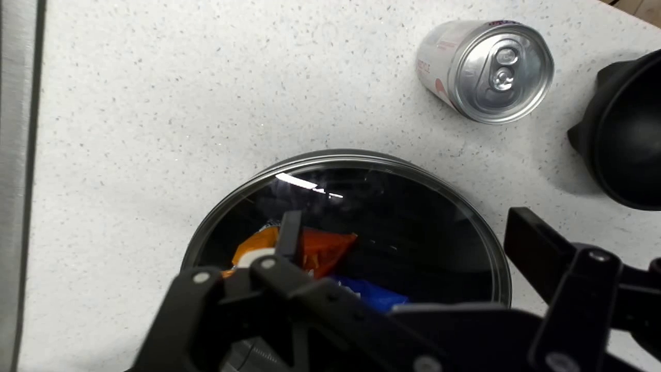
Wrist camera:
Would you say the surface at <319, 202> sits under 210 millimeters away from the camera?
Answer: No
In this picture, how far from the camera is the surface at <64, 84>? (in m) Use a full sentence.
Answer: Along the camera's viewing axis, the surface at <64, 84> is 0.310 meters out.
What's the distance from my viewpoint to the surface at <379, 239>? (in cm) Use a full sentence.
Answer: The estimated depth of the surface at <379, 239> from the camera is 35.6 centimeters.
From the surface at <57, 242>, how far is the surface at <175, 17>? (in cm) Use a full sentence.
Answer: The segment joining the surface at <57, 242> and the surface at <175, 17> has a length of 25.0 centimeters.
